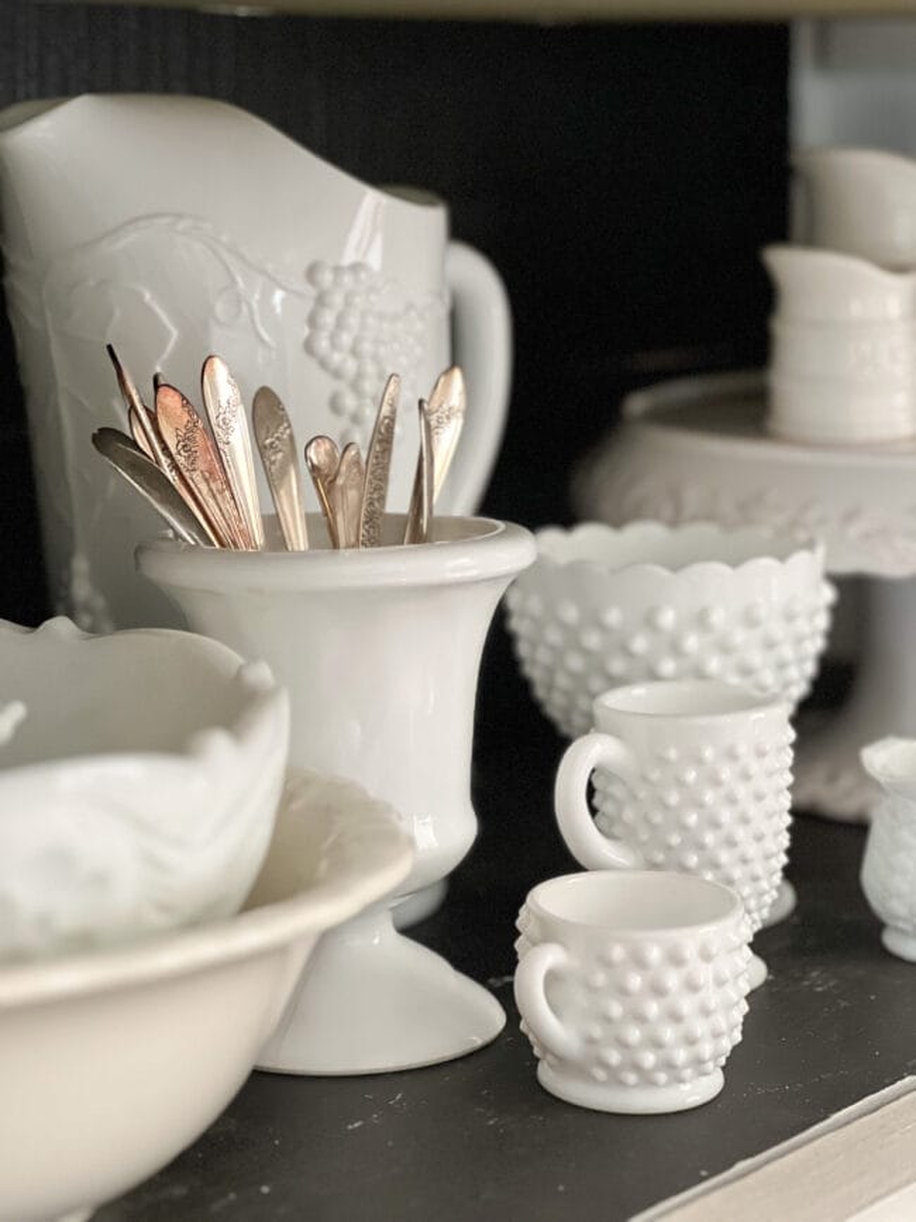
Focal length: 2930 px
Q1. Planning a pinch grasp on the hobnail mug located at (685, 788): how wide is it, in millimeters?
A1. 89 mm or so.

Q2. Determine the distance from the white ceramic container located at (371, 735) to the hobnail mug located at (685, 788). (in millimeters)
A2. About 129 mm apart.

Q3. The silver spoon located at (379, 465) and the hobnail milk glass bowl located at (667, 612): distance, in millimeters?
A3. ~152 mm

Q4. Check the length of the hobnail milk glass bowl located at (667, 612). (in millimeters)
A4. Approximately 136 mm.

